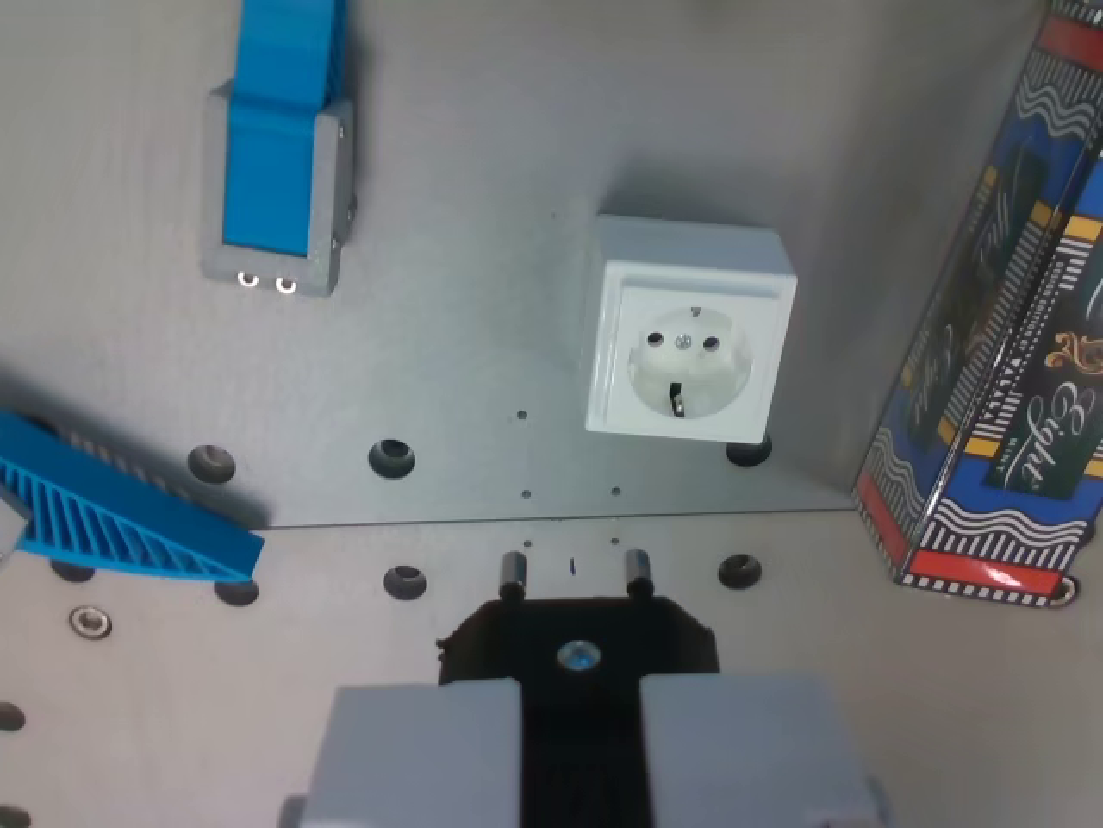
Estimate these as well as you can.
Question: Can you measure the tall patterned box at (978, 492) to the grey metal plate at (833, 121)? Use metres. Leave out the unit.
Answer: 0.132

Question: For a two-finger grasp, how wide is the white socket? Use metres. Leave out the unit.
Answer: 0.062

